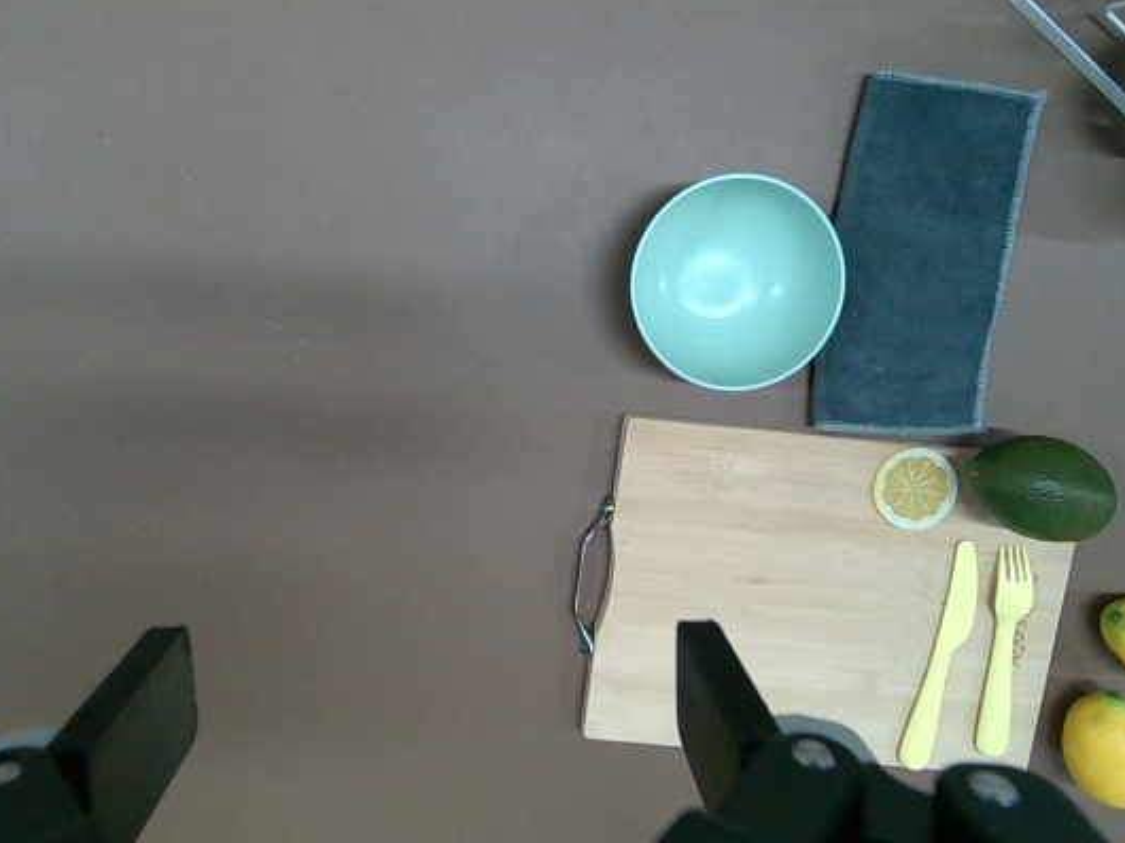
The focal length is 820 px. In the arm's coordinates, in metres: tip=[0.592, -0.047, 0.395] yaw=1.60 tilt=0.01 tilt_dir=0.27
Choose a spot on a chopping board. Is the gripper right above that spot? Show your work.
Chopping board: pixel (748, 529)
Spot straight below the gripper: (468, 352)
Error right in the image ~ 0.192 m
Error up in the image ~ -0.125 m
Image right, in the arm's axes = (cos(yaw), sin(yaw)) = (cos(1.60), sin(1.60)) = (-0.029, 1.000)
Image up, in the arm's axes = (-sin(yaw), cos(yaw)) = (-1.000, -0.029)
Move = error right * image right + error up * image up = 0.192 * (-0.029, 1.000) + (-0.125) * (-1.000, -0.029) = (0.119, 0.196) m
Target = tip + move = (0.592, -0.047) + (0.119, 0.196) = (0.711, 0.149) m
Distance to move = sqrt(0.119**2 + 0.196**2) = 0.229 m
Lined up (within 0.02 m)? 0.229 >= 0.02, so no
